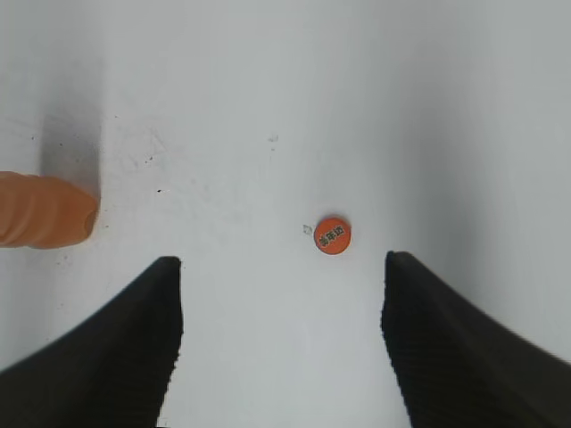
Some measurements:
distance from camera to the orange cap at (332, 235)? Answer in m. -> 0.34 m
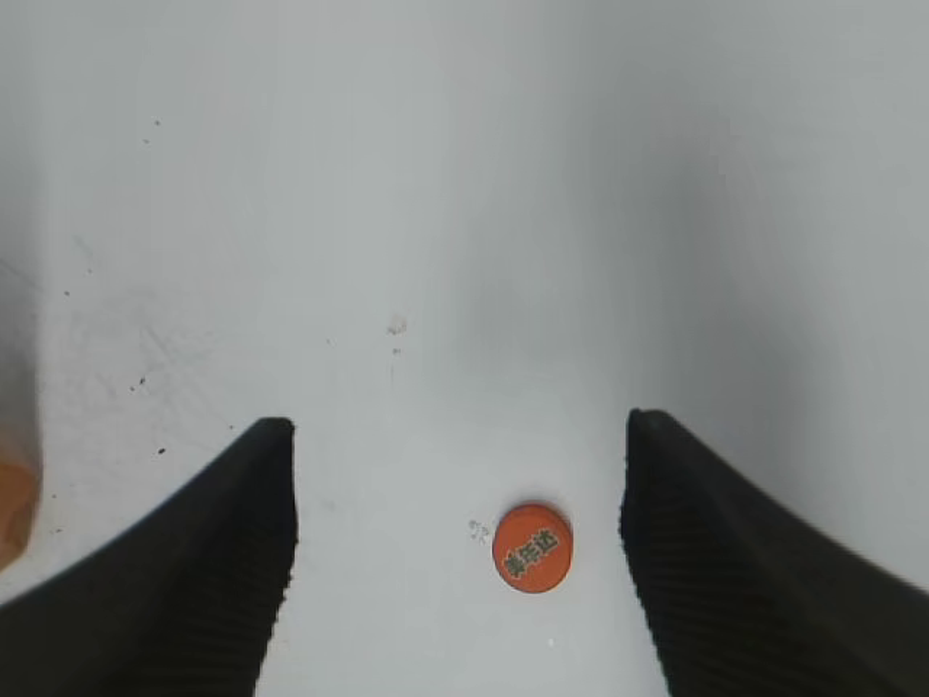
distance from camera to the orange cap at (533, 543)? Answer in m. -> 0.25 m
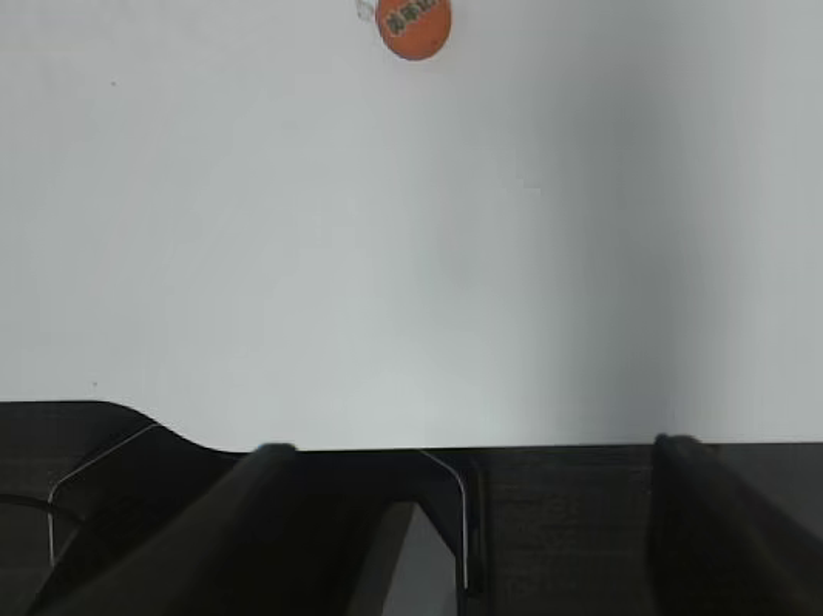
distance from camera to the orange label at (416, 27)? Answer in m. -> 0.30 m
